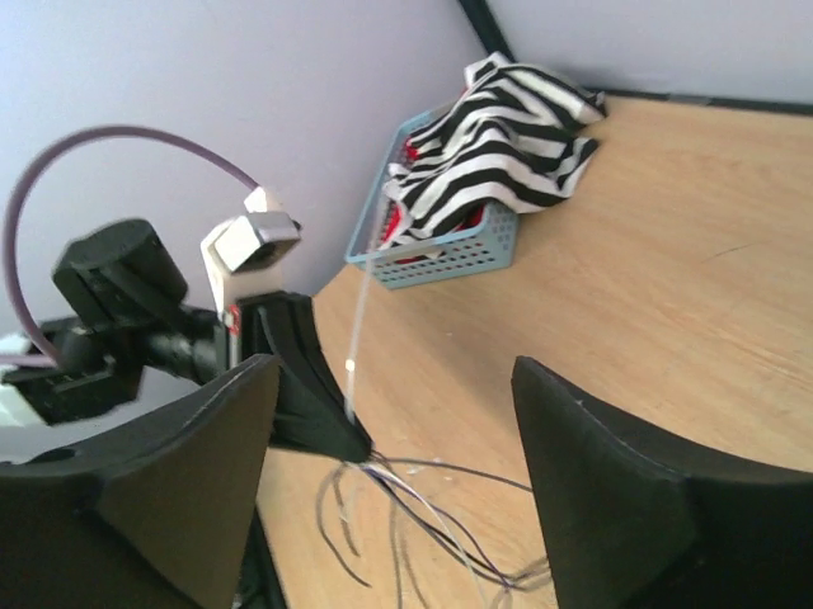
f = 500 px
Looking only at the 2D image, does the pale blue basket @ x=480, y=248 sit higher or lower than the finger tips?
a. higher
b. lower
a.
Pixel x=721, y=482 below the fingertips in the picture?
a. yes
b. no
a.
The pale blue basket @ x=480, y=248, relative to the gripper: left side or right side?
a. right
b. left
a.
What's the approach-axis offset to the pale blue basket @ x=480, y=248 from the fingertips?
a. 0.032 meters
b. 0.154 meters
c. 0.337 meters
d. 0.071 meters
c.
